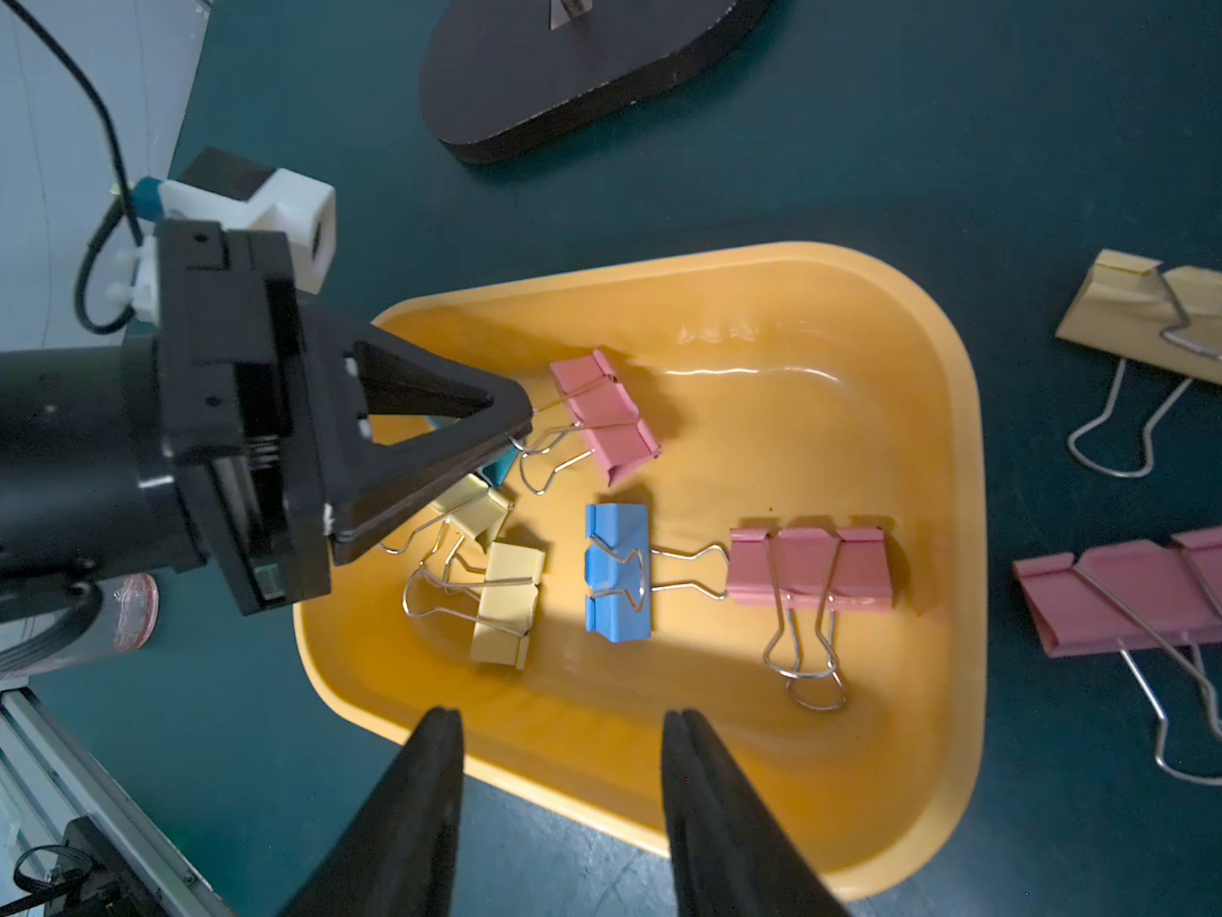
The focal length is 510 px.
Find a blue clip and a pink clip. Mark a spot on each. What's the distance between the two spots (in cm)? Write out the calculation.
Blue clip: at (619, 555), depth ≈ 21.6 cm
Pink clip: at (603, 409), depth ≈ 22.1 cm
Offset in the image plane ≈ 5.8 cm
Depth offset = 22.1 - 21.6 = 0.5 cm
Straight-line distance = √(offset in the image plane² + depth offset²) = √(5.8² + 0.5²) = 5.8 cm
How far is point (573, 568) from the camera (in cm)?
24.1
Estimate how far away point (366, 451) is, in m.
0.14
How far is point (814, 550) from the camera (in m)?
0.18
